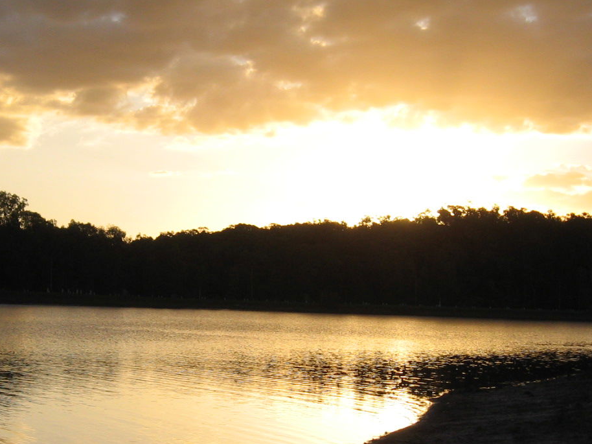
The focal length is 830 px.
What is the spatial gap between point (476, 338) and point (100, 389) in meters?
56.8

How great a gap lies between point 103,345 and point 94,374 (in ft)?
54.6

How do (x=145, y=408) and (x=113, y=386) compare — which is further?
(x=113, y=386)

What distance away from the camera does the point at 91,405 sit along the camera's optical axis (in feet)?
79.6

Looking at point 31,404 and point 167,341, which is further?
point 167,341

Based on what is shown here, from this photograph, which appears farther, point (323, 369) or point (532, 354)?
point (532, 354)

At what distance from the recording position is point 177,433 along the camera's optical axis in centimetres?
2036

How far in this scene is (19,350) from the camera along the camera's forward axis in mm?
42540

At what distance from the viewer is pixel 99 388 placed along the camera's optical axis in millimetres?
28389

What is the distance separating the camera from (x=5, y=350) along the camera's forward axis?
1661 inches

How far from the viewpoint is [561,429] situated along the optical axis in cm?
2053

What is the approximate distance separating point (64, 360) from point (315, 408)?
654 inches

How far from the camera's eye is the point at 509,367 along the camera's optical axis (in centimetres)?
4533

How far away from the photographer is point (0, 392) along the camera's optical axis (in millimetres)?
25737

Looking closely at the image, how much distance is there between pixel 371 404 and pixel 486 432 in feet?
24.0

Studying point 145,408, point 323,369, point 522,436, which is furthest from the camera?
point 323,369

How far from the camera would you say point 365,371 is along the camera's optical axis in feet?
133

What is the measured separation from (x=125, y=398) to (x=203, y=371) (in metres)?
10.6

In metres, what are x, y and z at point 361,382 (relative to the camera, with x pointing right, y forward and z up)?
(2.71, 34.93, -6.78)

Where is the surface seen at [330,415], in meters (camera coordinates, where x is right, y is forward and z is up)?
(1.02, 25.10, -5.91)

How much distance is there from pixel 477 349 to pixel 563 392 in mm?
33849

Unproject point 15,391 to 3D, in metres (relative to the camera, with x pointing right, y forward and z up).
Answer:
(-9.22, 26.24, -5.58)

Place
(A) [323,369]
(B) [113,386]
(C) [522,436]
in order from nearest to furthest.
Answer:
(C) [522,436] < (B) [113,386] < (A) [323,369]
